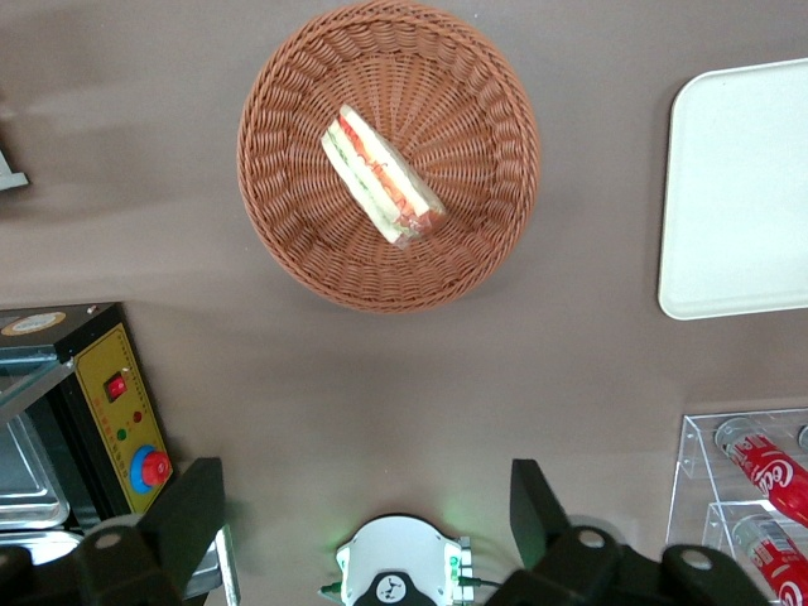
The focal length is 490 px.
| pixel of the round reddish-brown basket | x=292, y=241 |
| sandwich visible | Yes |
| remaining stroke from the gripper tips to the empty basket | No empty basket visible |
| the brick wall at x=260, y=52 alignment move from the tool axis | Not in frame |
